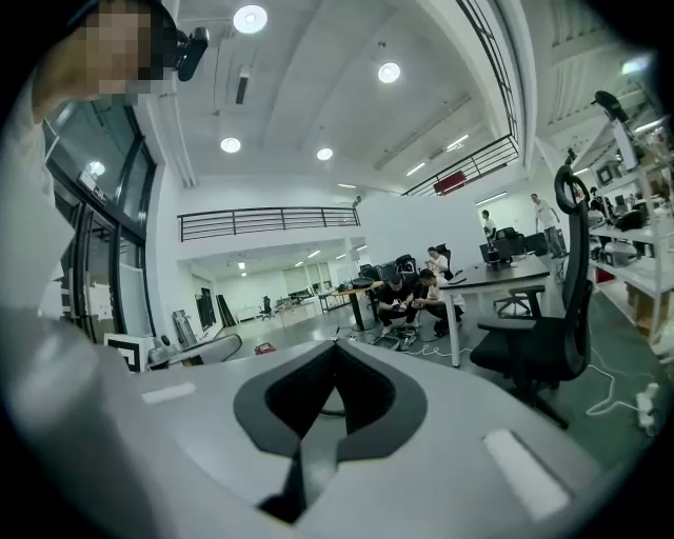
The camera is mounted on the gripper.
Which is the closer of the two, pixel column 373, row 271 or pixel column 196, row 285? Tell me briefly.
That's pixel column 373, row 271.
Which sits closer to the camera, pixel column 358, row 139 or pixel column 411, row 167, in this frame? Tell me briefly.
Pretty sure it's pixel column 358, row 139.
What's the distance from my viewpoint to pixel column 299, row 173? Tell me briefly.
Its depth is about 5.3 m.
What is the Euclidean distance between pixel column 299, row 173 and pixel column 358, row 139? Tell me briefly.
Estimated: 2.6 m.
